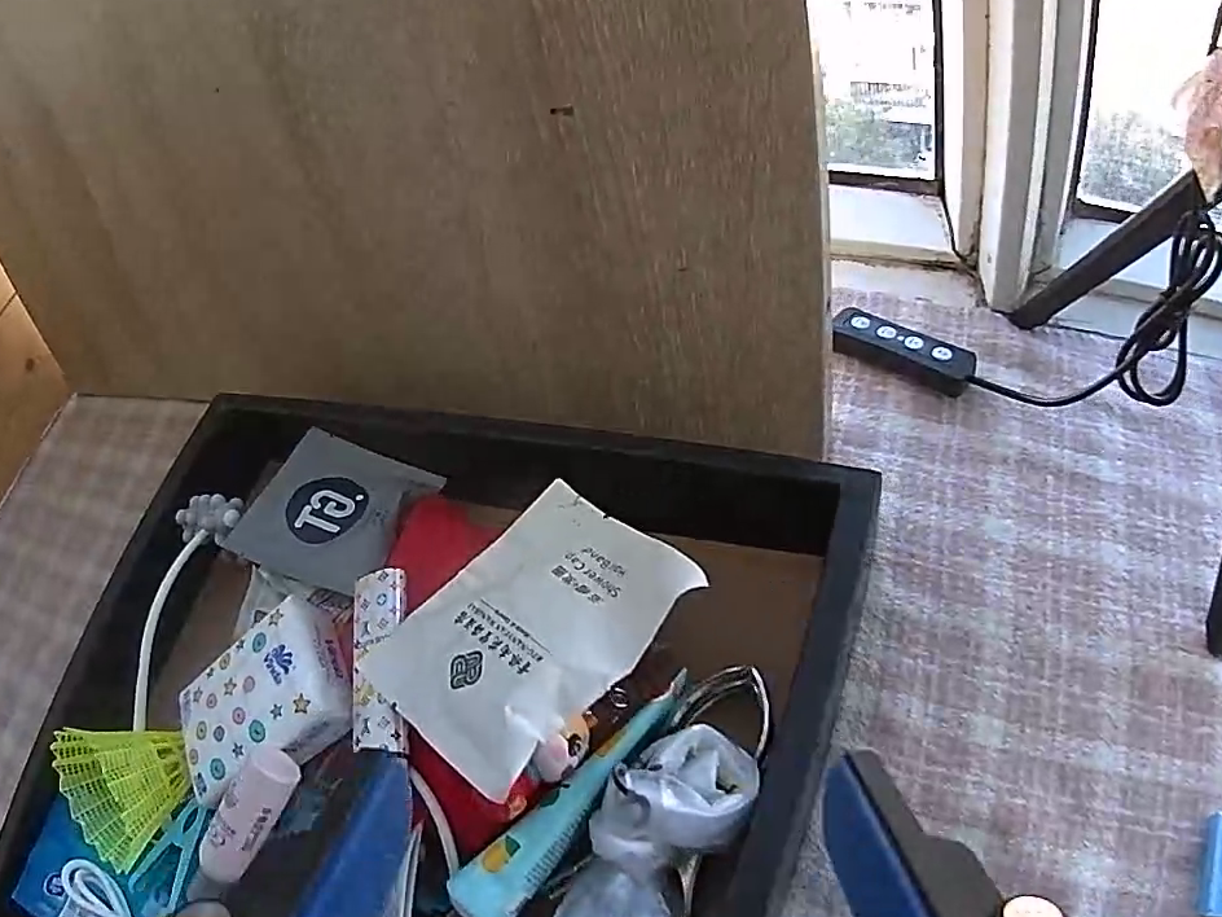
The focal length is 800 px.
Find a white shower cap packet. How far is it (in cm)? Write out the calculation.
Pixel: (550, 617)
Endpoints: (424, 737), (630, 527)
Apparent size = √((630 - 424)² + (737 - 527)²) = 294 px
Actual size ≈ 9.3 cm
Depth = focal length × actual size / apparent size = 800 × 9.3 / 294 = 25.3 cm
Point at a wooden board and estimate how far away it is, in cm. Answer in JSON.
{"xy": [370, 49], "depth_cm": 23.2}
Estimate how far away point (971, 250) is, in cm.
33.3
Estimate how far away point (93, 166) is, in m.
0.319
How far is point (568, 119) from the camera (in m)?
0.233
